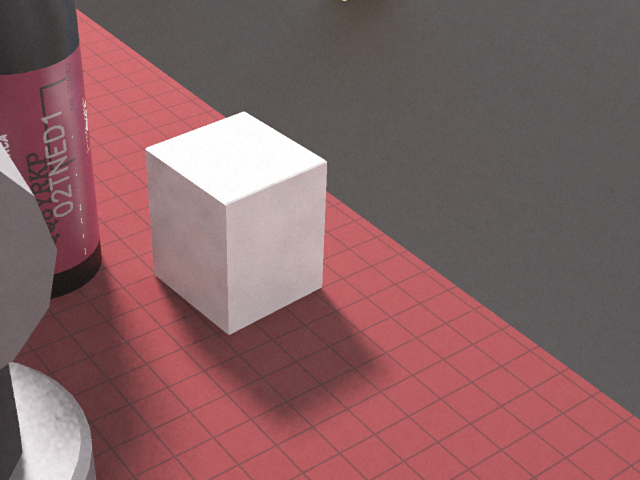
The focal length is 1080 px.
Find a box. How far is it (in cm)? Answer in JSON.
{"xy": [237, 219], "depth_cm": 50.0}
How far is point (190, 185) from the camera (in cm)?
50.8
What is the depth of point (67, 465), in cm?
41.4
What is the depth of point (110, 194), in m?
0.637
